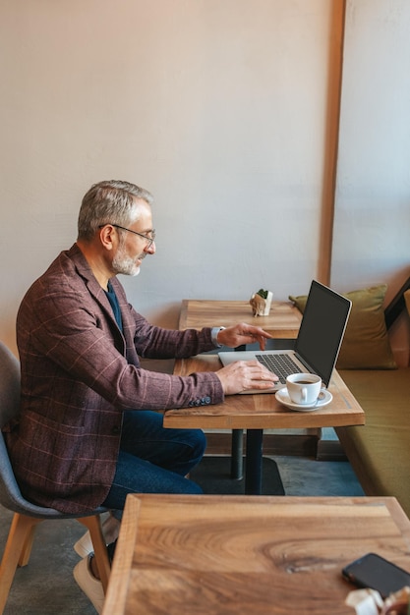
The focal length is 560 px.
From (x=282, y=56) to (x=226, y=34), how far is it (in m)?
0.26

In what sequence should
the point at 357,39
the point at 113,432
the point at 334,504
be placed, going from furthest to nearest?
1. the point at 357,39
2. the point at 113,432
3. the point at 334,504

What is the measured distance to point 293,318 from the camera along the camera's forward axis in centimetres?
234

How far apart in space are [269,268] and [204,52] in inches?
40.1

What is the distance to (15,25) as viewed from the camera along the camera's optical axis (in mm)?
2480

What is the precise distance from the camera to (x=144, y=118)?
2553 mm

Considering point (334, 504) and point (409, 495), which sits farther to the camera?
point (409, 495)

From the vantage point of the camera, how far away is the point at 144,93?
2531mm

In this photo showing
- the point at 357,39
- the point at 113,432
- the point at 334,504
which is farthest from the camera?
the point at 357,39

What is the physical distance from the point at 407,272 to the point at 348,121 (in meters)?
0.76

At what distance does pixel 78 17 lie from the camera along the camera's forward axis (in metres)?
2.47

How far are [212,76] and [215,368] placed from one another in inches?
56.6

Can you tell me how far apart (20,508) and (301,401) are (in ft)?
2.59

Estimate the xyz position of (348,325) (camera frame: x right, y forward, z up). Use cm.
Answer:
(67, 260, -8)

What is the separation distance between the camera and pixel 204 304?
8.57 ft

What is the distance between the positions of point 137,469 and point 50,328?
487 millimetres

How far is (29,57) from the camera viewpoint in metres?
2.51

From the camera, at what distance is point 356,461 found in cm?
200

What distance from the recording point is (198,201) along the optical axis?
2.64m

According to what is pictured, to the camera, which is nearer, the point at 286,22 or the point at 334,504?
the point at 334,504

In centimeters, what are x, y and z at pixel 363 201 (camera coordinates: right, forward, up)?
(73, 258, 49)

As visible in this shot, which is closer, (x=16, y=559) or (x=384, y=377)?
(x=16, y=559)

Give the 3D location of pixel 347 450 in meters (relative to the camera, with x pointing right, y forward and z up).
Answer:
(0.55, 2.16, -0.55)
